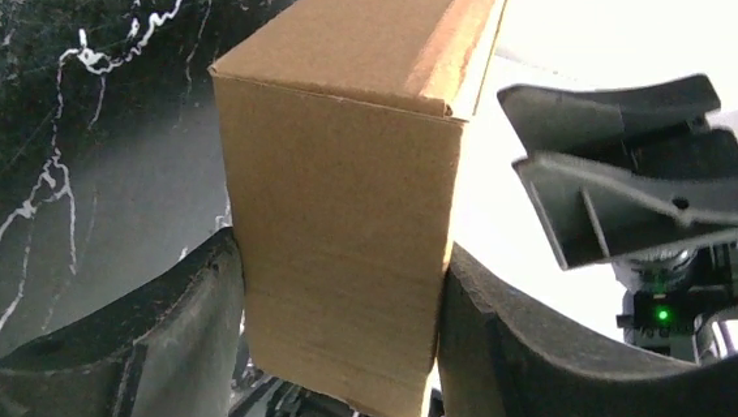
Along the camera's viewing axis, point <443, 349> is 0.13 m out.
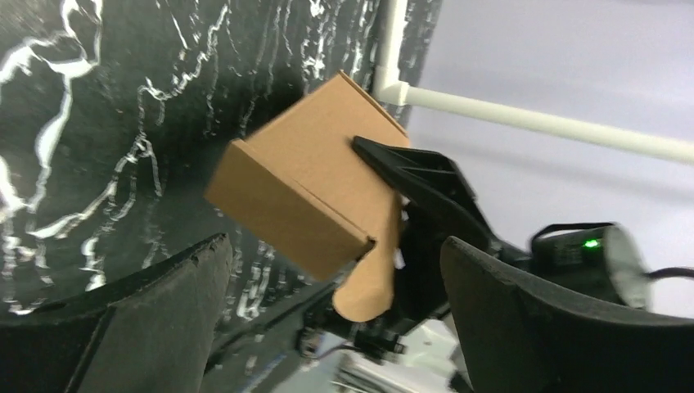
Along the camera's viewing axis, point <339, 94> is 0.28 m out.
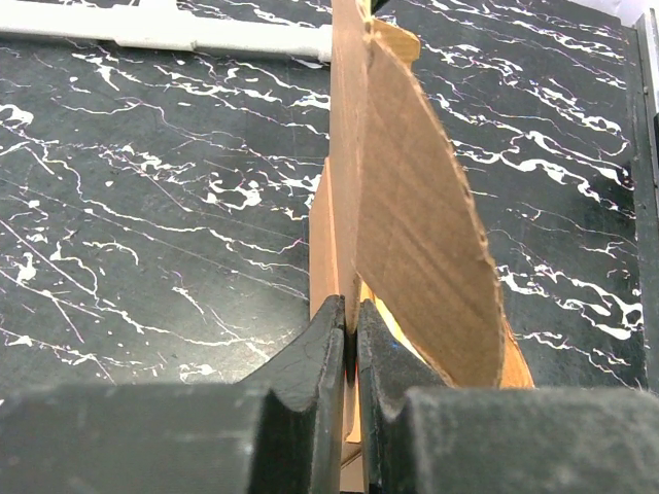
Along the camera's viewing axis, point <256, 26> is 0.43 m out.
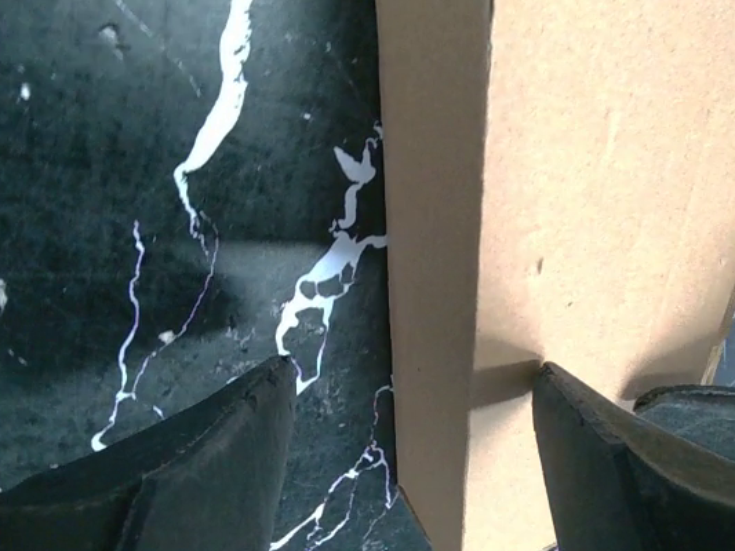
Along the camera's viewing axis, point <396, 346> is 0.18 m out.
